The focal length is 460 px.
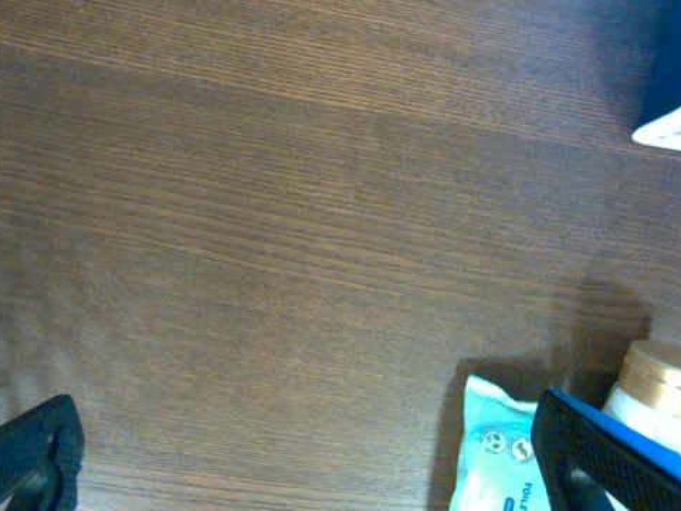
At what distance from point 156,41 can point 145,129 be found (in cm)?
5.2

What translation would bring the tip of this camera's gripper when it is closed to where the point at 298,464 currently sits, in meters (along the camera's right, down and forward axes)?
(-0.020, 0.101, 0.201)

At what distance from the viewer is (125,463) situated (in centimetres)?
29.0

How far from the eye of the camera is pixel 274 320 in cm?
28.6

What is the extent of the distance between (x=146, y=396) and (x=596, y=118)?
32.7cm

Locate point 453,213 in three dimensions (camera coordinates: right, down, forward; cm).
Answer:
(6.8, -2.6, 28.6)

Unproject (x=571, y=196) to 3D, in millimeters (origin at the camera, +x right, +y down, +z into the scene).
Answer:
(140, -36, 289)

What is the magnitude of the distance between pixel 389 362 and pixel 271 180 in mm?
135

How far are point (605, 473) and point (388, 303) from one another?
0.704 ft

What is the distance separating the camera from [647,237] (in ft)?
0.964

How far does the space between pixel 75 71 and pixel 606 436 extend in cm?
31.1

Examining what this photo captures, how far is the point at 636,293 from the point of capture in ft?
0.973

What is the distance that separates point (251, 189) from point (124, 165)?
0.079m

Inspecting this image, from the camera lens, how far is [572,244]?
0.292 metres

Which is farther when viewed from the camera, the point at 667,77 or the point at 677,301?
the point at 677,301

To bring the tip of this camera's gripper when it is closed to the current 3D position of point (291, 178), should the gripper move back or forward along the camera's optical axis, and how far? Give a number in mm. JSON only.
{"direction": "forward", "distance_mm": 184}

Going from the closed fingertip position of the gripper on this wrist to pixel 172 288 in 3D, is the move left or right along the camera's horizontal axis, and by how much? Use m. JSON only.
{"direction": "left", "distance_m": 0.098}

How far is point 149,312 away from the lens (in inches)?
11.09

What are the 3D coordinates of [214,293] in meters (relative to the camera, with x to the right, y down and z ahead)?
(-0.078, 0.023, 0.283)

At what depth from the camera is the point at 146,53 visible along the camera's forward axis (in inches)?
10.53

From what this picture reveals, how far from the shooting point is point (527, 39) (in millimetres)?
279

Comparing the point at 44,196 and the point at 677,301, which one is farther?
the point at 677,301

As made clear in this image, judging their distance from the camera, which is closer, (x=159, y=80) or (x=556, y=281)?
(x=159, y=80)

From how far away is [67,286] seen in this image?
277mm

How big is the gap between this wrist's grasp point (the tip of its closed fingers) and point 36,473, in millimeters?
51
